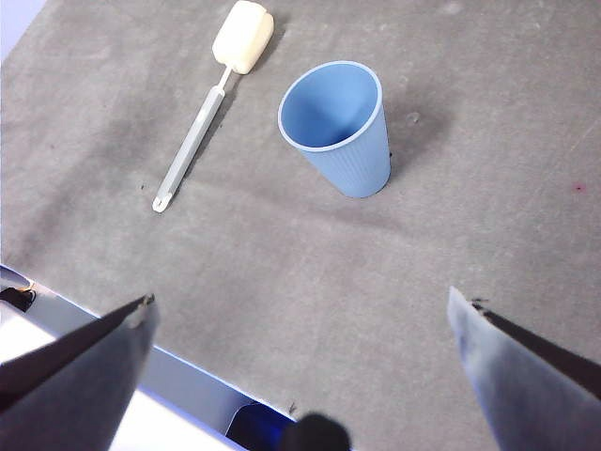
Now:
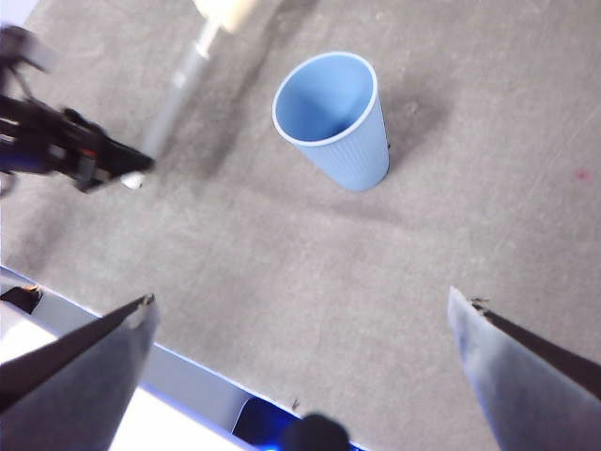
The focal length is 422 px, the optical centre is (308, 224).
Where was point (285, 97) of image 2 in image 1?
[291, 104]
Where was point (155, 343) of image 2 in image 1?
[154, 345]
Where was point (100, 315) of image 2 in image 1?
[98, 315]
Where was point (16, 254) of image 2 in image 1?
[15, 252]
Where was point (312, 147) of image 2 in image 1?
[315, 152]
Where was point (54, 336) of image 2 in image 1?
[53, 337]
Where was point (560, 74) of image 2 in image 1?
[559, 89]
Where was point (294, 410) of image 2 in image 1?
[291, 414]
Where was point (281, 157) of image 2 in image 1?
[283, 163]
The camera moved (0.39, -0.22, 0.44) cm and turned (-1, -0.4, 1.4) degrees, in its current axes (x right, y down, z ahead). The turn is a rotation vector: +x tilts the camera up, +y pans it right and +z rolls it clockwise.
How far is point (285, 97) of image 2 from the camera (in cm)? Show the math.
Same point in image 1: (291, 104)
Lens distortion: small
Corrected for the turn = (291, 104) rotated by (1, 0.4, -1.4) degrees = (291, 96)
Parallax in x = 291 − 285 = 6 px, too small to triangulate
Estimated depth ≈ 33.6 cm
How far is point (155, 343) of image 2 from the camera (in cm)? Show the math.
Same point in image 1: (154, 345)
Lens distortion: small
Corrected for the turn = (154, 345) rotated by (1, 0.4, -1.4) degrees = (161, 340)
Parallax in x = 161 − 155 = 6 px, too small to triangulate
Estimated depth ≈ 42.0 cm
